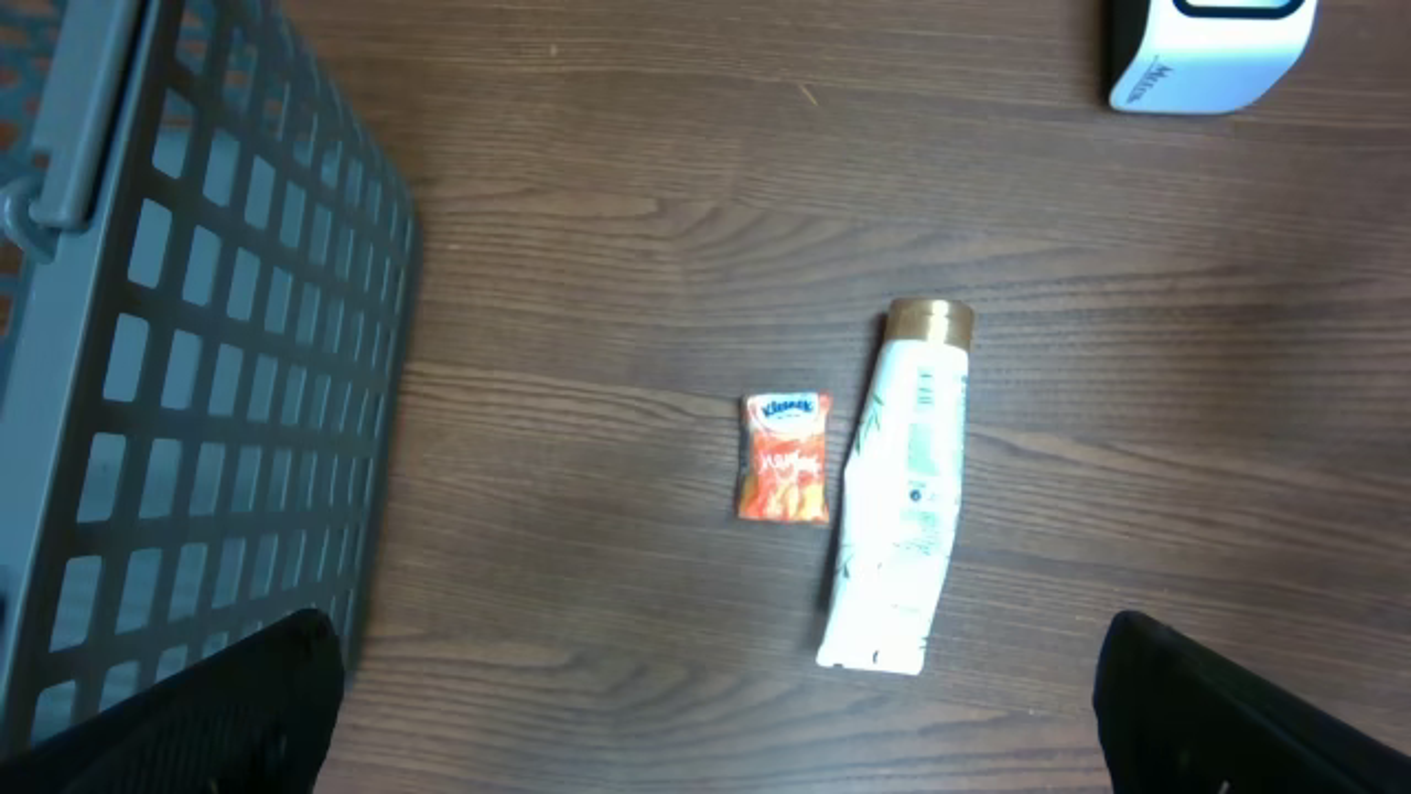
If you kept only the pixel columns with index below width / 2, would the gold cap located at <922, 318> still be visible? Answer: no
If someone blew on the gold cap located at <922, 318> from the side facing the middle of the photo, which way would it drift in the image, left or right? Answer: right
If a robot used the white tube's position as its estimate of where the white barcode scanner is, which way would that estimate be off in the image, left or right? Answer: left
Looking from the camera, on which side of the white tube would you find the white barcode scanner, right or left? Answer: right
